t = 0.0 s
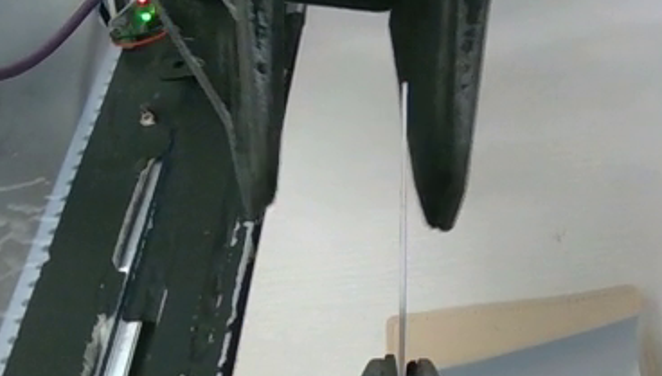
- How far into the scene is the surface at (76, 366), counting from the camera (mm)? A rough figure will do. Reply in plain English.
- The surface at (76, 366) is at a depth of 366 millimeters.
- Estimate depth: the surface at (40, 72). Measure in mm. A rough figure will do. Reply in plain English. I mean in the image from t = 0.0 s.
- The surface at (40, 72) lies at roughly 526 millimeters from the camera.
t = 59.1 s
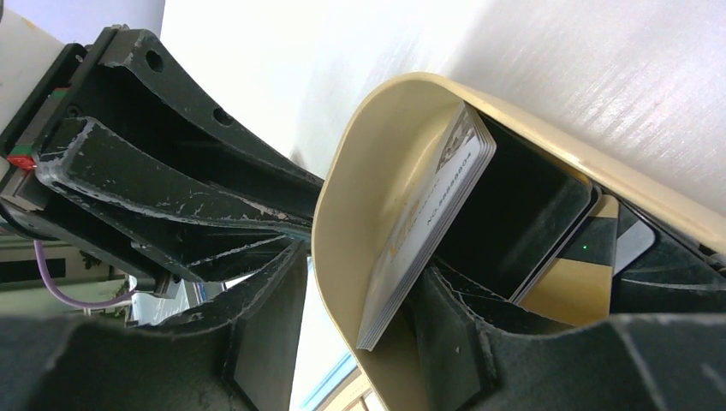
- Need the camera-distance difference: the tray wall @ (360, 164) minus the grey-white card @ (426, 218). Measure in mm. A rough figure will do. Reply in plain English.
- How much farther the tray wall @ (360, 164) is than the grey-white card @ (426, 218) from the camera: 37 millimeters.
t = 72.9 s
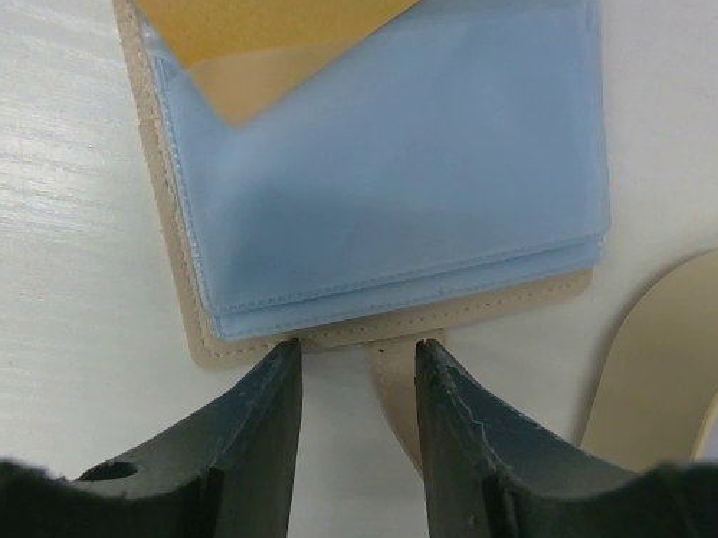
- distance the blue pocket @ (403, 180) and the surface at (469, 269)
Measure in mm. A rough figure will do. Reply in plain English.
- The direct distance between the blue pocket @ (403, 180) and the surface at (469, 269) works out to 27 millimeters.
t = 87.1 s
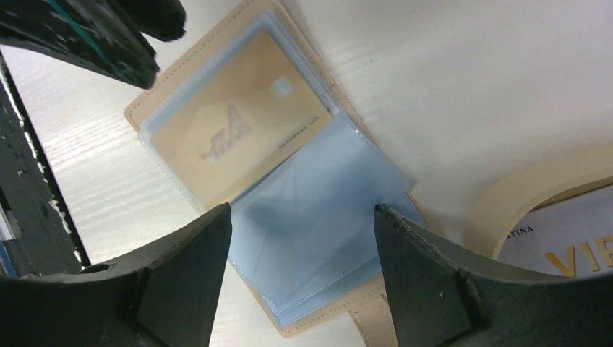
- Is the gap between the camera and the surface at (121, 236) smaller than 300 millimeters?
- Yes.
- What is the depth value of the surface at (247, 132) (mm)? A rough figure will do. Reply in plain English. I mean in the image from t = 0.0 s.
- Measured from the camera, the surface at (247, 132) is 140 millimeters away.
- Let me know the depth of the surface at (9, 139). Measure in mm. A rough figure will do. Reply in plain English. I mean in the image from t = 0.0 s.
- The range from the camera to the surface at (9, 139) is 490 millimeters.
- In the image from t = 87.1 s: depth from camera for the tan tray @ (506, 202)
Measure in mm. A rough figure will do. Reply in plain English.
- The range from the camera to the tan tray @ (506, 202) is 116 millimeters.
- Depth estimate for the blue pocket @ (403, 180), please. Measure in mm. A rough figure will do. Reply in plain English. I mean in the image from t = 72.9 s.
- Relative to the camera, the blue pocket @ (403, 180) sits at a depth of 136 millimeters.
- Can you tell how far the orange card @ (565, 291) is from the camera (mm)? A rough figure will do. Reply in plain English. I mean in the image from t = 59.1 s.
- The range from the camera to the orange card @ (565, 291) is 105 millimeters.
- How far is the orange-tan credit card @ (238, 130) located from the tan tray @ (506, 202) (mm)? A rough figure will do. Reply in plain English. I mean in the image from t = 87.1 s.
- The orange-tan credit card @ (238, 130) and the tan tray @ (506, 202) are 121 millimeters apart.
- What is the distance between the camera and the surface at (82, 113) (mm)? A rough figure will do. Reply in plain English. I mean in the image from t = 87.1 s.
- The depth of the surface at (82, 113) is 185 millimeters.
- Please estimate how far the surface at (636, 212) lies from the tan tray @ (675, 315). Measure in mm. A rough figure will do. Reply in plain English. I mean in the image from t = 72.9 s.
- Measured point to point, the surface at (636, 212) and the tan tray @ (675, 315) are 29 millimeters apart.
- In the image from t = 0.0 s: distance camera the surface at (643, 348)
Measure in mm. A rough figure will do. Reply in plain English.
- Judging by eye, the surface at (643, 348) is 285 millimeters from the camera.
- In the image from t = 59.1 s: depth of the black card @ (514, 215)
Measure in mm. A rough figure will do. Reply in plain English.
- The estimated depth of the black card @ (514, 215) from the camera is 117 millimeters.
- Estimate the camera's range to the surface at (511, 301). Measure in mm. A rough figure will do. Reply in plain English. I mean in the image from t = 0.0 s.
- The z-distance from the camera to the surface at (511, 301) is 317 millimeters.
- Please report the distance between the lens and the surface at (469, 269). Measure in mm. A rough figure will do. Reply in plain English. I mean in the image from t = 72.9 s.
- From where the picture was taken, the surface at (469, 269) is about 145 millimeters away.
